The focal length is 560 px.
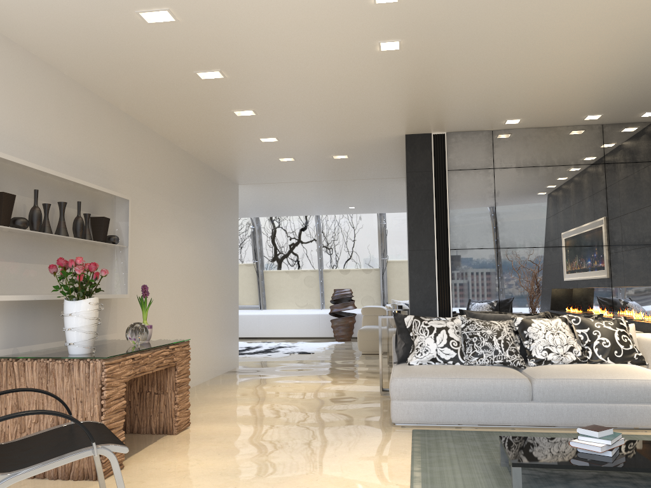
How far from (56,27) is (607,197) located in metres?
5.35

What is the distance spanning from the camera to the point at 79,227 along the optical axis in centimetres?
433

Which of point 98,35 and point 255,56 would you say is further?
point 255,56

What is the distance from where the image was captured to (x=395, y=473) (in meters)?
3.54

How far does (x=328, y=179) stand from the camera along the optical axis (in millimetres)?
8794

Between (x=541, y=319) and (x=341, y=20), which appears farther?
(x=541, y=319)

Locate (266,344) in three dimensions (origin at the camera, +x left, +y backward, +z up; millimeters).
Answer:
(1319, -12507, -2235)

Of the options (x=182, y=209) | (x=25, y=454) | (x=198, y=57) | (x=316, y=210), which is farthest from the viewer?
(x=316, y=210)

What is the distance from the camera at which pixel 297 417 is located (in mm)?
5192

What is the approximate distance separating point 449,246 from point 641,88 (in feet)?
7.65

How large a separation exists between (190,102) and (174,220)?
1.77 m

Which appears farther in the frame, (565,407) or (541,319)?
(541,319)

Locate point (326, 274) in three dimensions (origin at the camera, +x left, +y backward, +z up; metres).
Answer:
(-0.02, -14.25, -0.76)

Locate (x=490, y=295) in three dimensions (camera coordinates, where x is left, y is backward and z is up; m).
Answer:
(-1.77, -6.06, -0.56)

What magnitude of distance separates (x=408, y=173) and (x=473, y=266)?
1.25 m

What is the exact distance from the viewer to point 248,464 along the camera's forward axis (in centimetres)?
376

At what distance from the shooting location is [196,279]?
7192 mm

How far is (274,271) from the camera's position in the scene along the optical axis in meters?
14.4

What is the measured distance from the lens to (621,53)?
4.23m

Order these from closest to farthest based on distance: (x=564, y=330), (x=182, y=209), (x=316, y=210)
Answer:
1. (x=564, y=330)
2. (x=182, y=209)
3. (x=316, y=210)

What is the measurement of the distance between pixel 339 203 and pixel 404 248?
3376 mm

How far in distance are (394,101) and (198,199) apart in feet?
10.5

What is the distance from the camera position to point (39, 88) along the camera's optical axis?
416cm
